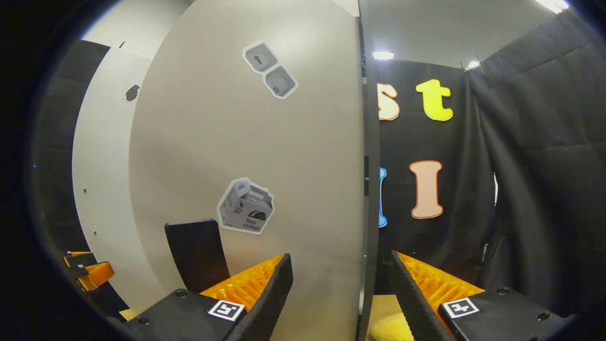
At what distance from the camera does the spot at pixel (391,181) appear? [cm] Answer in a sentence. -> The spot at pixel (391,181) sits about 79.5 centimetres away.
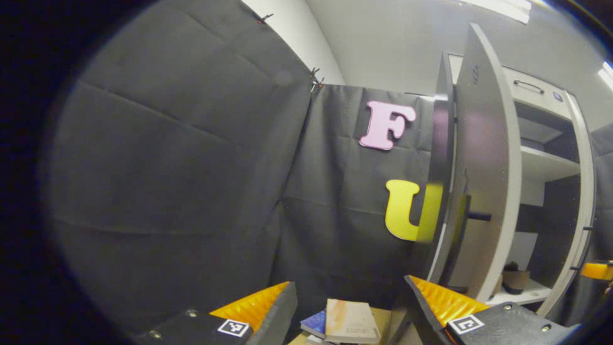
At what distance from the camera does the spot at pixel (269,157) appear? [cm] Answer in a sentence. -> The spot at pixel (269,157) sits about 98.4 centimetres away.
